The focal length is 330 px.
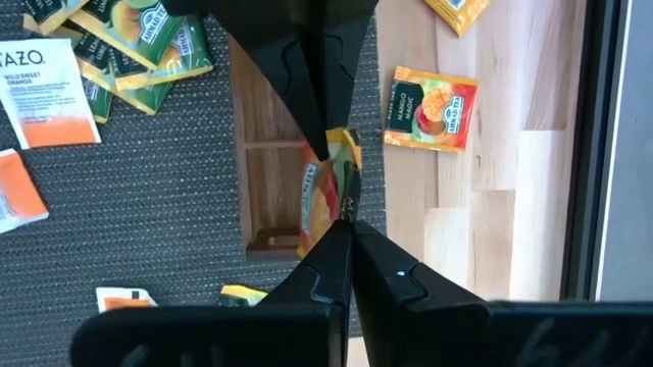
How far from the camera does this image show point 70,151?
0.28m

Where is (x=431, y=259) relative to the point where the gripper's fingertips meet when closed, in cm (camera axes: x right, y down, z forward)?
(9.1, 5.4, 20.7)

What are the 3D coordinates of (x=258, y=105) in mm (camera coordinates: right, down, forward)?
(-55, -65, 281)

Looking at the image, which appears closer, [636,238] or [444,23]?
[444,23]

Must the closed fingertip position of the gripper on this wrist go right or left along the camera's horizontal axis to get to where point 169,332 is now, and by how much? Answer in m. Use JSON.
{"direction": "left", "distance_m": 0.026}

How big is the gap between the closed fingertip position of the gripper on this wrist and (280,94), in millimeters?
55

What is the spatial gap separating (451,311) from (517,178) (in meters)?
0.31

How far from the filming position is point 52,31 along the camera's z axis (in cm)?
25.4

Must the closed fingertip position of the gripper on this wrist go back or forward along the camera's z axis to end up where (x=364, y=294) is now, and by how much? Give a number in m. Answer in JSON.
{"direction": "back", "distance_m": 0.022}

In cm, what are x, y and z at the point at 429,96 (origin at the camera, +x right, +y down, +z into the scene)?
(9.1, -7.5, 28.8)

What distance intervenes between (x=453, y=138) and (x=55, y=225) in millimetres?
359

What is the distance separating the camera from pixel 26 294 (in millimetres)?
299

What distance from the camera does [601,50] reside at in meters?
0.28

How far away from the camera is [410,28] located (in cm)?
28.1

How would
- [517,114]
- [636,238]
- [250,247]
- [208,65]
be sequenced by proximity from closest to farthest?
[250,247] → [208,65] → [517,114] → [636,238]

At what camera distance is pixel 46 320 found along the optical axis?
0.30 meters

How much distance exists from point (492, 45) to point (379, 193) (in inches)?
6.37

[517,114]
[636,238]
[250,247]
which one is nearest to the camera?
[250,247]

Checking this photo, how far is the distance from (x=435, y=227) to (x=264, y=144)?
0.17 metres

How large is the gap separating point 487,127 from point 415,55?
0.09 m

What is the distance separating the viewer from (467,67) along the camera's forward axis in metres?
0.29

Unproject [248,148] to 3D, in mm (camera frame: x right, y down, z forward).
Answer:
(-65, -30, 289)

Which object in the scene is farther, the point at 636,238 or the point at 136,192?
the point at 636,238

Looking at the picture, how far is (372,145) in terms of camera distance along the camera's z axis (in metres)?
0.29

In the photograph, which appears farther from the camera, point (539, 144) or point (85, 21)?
point (539, 144)

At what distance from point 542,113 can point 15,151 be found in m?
0.46

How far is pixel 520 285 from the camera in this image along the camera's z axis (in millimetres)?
326
